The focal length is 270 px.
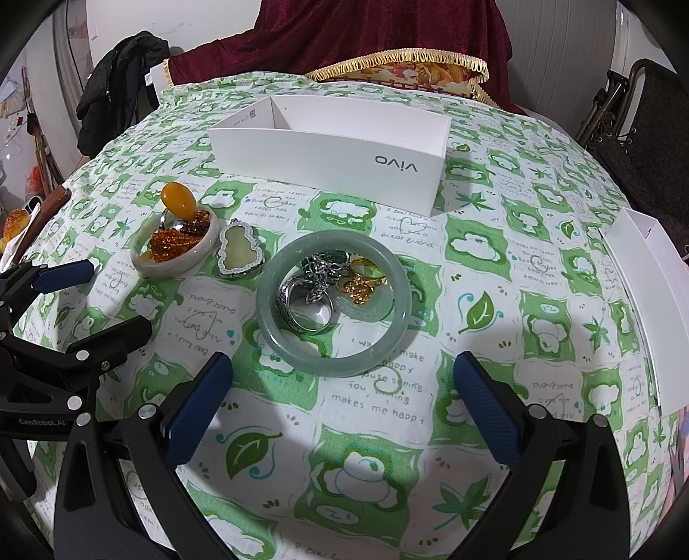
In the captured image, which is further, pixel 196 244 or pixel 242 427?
pixel 196 244

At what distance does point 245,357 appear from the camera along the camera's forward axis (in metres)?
0.11

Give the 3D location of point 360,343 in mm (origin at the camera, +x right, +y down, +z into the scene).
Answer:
(8, 28, 117)

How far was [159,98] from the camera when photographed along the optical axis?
444 mm

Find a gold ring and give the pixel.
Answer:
(362, 282)

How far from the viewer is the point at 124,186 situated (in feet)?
0.69

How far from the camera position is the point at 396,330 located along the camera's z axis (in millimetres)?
110

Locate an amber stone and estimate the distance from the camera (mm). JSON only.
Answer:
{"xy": [180, 203], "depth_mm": 144}

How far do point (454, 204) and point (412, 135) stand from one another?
8.3cm

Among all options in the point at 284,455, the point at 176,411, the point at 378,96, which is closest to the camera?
the point at 176,411

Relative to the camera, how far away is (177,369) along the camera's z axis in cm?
10.6

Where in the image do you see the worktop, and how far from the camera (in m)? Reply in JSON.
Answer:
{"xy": [538, 267], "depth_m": 0.140}

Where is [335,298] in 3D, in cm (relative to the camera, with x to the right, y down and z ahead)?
(-0.3, 0.8, 13.1)

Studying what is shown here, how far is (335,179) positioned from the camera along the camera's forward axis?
0.17 meters

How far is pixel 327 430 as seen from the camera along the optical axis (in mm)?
93

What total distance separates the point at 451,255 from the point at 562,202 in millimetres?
172

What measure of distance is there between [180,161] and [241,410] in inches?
10.31

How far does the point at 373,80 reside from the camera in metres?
0.40

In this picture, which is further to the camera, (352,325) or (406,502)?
(352,325)

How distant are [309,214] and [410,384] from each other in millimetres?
119
